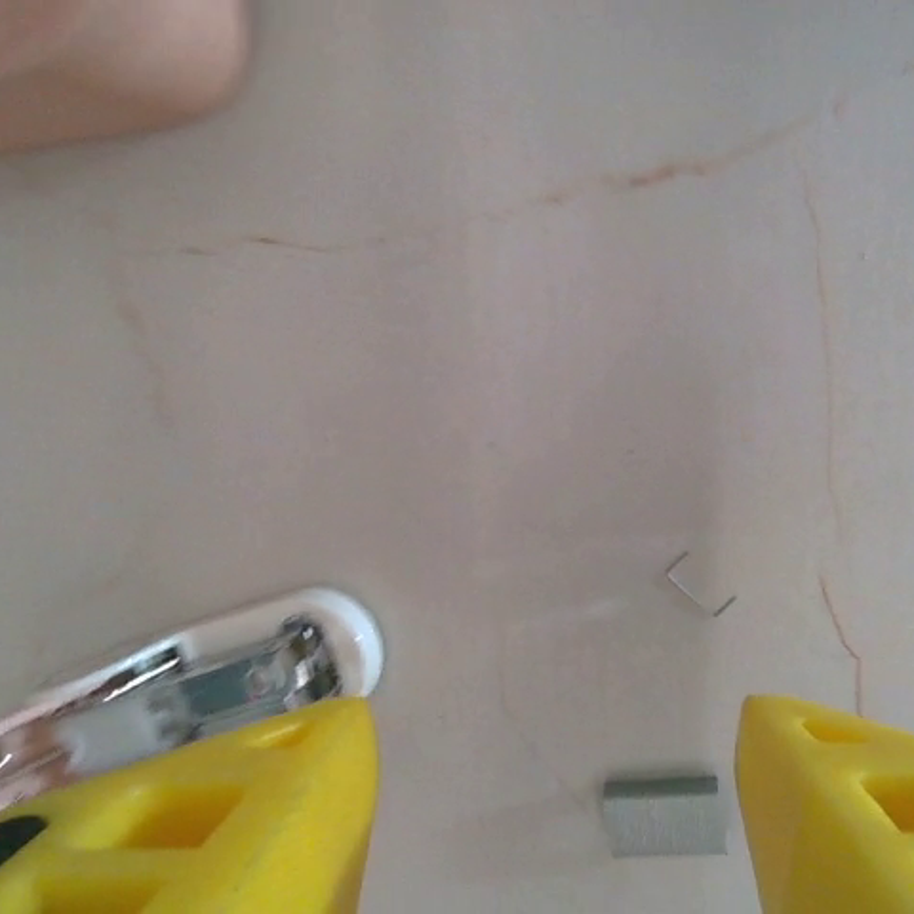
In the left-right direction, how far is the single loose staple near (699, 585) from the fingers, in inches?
The side offset from the fingertips to the single loose staple near (699, 585) works out to 1.1 in right.
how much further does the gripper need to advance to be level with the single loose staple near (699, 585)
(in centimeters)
The approach depth from the fingertips to the single loose staple near (699, 585) is about 4.7 cm.
